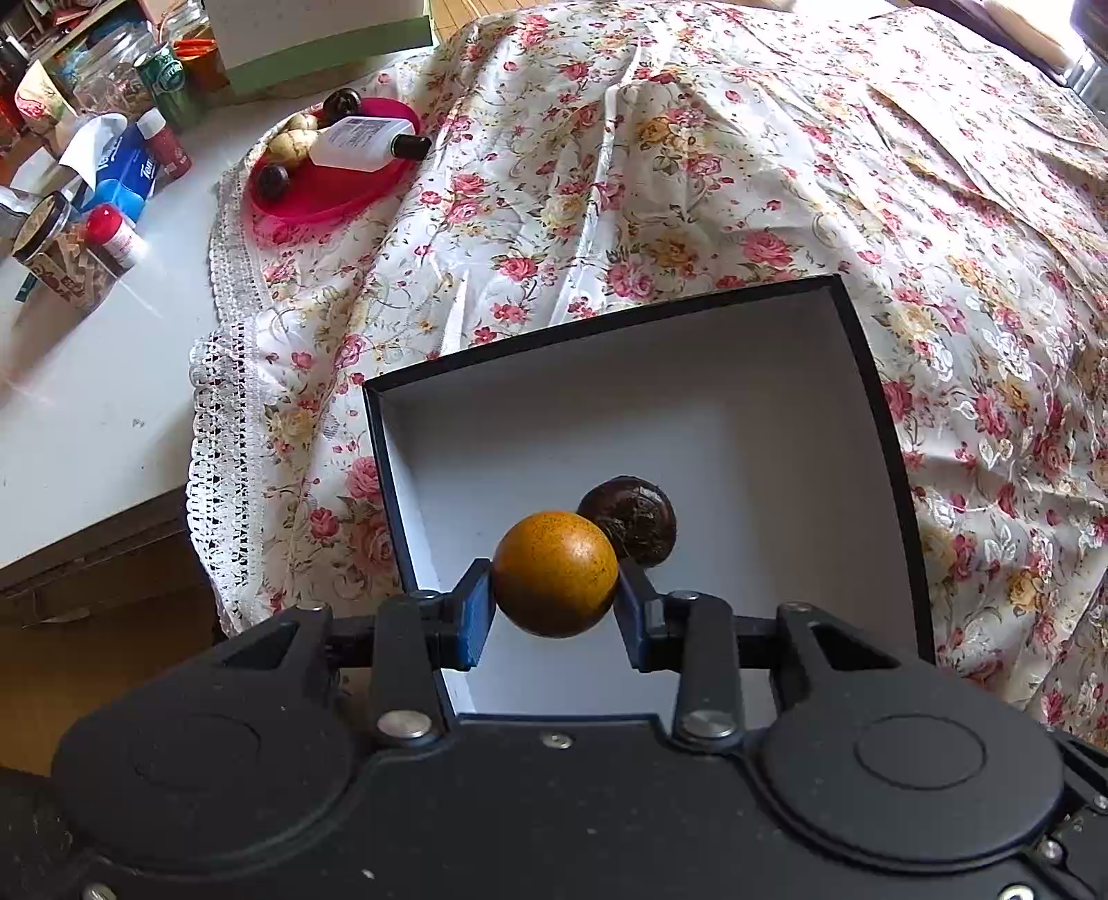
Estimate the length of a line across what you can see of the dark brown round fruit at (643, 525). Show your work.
Real size ~ 4.1 cm
Edges: (603, 483), (670, 554)
Size in pixels = sqrt((670 - 603)**2 + (554 - 483)**2) = 98 px
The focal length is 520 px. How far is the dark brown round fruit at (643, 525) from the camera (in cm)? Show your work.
Depth = focal length * real size / size in pixels = 520 * 4.1 / 98 = 21.8 cm
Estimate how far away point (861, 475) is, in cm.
21.0
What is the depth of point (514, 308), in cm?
27.2
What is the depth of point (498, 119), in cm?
35.6
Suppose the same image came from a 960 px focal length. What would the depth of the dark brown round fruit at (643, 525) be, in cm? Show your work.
Depth = focal length * real size / size in pixels = 960 * 4.1 / 98 = 40.2 cm
